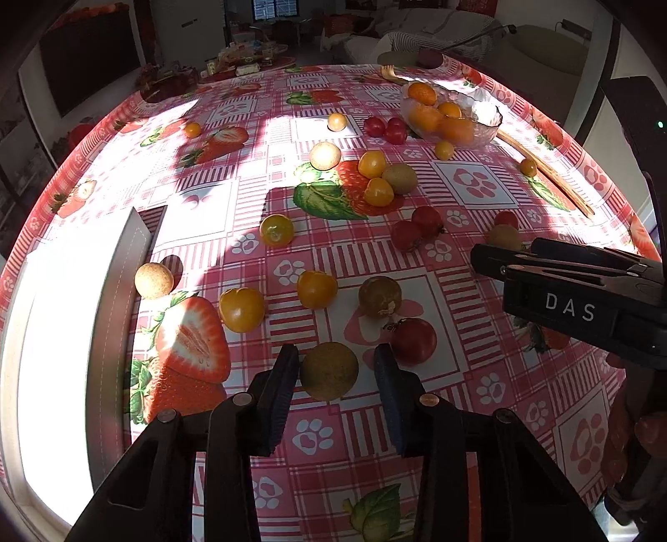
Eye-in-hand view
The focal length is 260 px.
Give me the width of the tan round fruit at (329, 370), please. Answer: approx. 0.028m
Taking depth into account, what's the distance between the tan round fruit at (329, 370) and the red tomato at (414, 341)? Answer: approx. 0.041m
